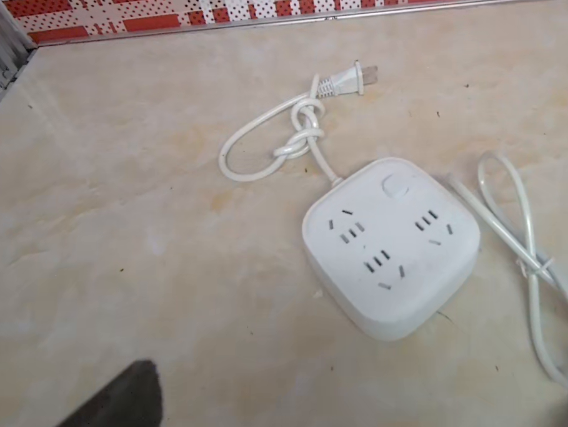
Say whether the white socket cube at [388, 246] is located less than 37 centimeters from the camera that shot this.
yes
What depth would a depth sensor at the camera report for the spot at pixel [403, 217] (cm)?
27.2 centimeters
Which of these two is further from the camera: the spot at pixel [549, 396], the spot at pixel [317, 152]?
the spot at pixel [317, 152]
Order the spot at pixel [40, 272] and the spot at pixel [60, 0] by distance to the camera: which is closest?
the spot at pixel [40, 272]
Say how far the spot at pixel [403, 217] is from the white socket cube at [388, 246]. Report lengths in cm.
2.3 centimeters
